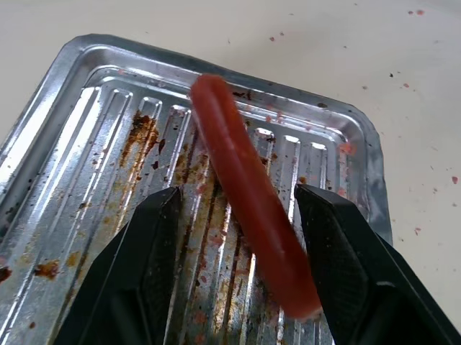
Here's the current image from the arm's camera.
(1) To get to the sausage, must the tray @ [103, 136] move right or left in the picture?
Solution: Right
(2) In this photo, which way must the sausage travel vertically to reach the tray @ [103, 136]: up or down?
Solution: Up
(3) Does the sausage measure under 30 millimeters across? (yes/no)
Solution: Yes
